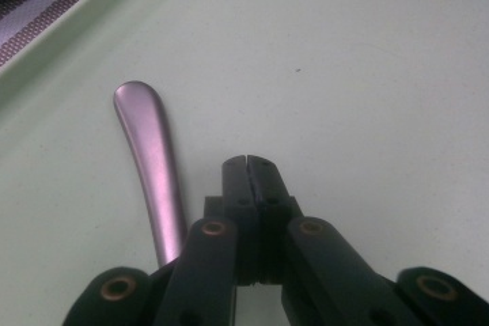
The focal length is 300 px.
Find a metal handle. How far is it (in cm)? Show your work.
Location: (151, 169)
Opposite edges: (139, 175), (176, 165)
Apparent size = √((176 - 139)² + (175 - 165)²) = 38 px
True size ≈ 1.5 cm
Distance from the camera = focal length × true size / apparent size = 300 × 1.5 / 38 = 11.8 cm
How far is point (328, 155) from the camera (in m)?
0.123
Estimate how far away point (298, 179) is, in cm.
11.9
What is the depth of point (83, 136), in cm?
11.7
